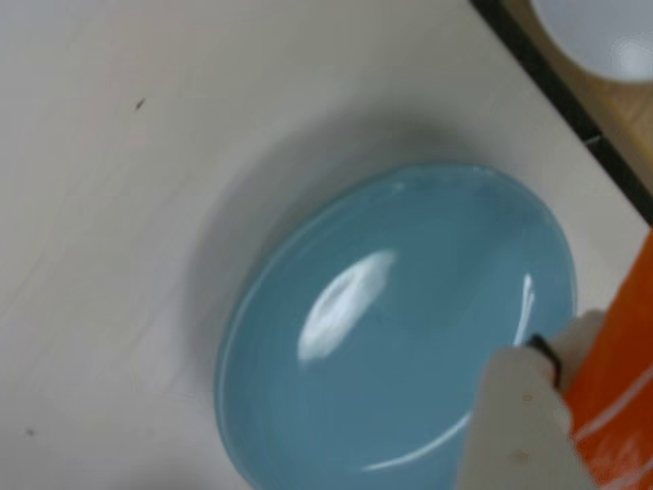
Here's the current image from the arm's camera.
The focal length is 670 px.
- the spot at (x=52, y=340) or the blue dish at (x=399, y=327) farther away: the blue dish at (x=399, y=327)
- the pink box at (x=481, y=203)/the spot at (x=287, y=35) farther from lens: not in frame
